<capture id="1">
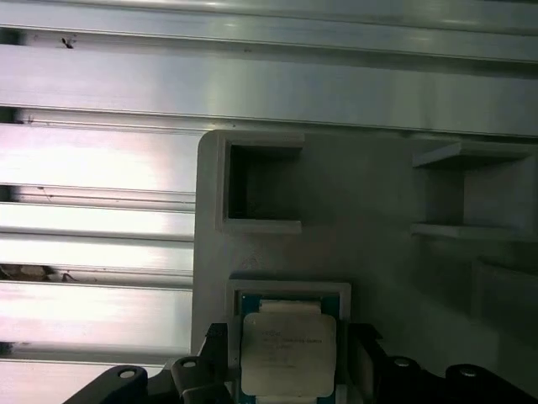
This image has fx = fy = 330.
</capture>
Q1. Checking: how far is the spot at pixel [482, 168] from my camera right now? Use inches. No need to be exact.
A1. 6

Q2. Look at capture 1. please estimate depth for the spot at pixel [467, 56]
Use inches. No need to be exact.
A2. 7

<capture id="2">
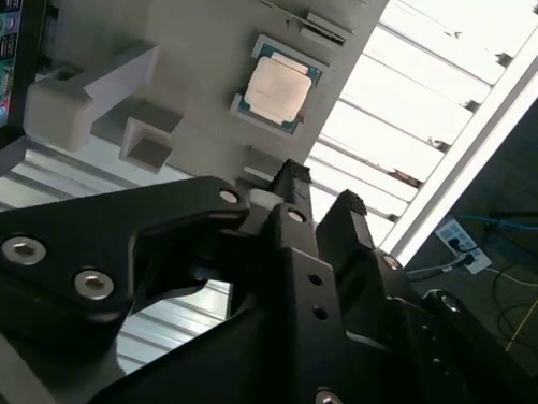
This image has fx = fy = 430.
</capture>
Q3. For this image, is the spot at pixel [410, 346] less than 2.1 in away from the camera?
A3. No.

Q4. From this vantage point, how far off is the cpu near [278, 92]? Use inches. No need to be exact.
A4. 13

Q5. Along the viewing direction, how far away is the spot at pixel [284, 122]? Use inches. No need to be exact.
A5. 13

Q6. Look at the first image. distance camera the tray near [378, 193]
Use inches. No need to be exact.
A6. 7

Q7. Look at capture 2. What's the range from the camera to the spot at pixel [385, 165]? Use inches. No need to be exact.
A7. 15

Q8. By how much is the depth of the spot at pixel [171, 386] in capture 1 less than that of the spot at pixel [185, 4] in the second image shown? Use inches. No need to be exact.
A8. 9

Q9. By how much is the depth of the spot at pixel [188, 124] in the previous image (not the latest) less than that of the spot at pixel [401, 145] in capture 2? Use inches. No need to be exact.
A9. 7

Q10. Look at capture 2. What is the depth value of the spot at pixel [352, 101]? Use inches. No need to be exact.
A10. 14

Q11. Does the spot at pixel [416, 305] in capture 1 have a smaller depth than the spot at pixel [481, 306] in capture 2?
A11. Yes.

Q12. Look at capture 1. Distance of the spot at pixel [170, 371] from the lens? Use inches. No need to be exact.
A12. 4

